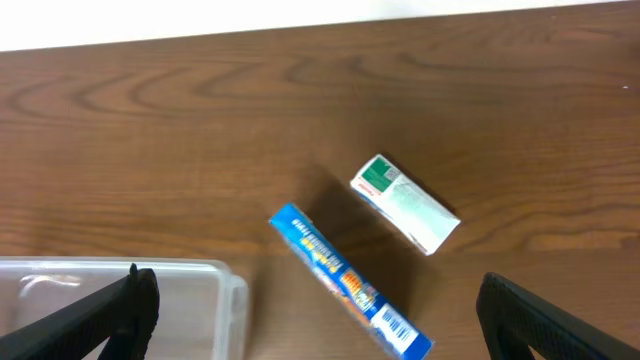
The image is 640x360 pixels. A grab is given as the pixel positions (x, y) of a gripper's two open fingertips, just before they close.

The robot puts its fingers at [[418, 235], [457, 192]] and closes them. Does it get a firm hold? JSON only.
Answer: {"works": false, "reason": "finger_hits_object"}

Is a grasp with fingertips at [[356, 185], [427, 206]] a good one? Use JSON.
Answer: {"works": false, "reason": "too_narrow"}

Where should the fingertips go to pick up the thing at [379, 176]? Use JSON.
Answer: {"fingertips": [[381, 226], [420, 183]]}

